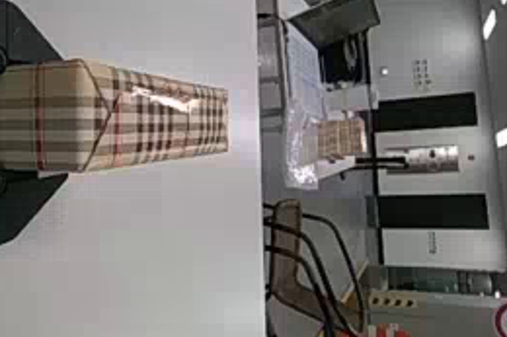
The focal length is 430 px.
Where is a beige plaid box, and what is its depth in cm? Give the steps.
Pixel: (342, 135)
Edge pixels: (318, 141), (365, 135)
Apparent span = sqrt((365 - 318)**2 + (141 - 135)**2) = 47 px
Actual span ~ 13.5 cm
Distance from the camera = focal length * actual span / apparent span = 430 * 13.5 / 47 = 123.5 cm
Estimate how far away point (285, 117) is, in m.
1.081
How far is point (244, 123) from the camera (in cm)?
52.6
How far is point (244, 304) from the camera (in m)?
0.477
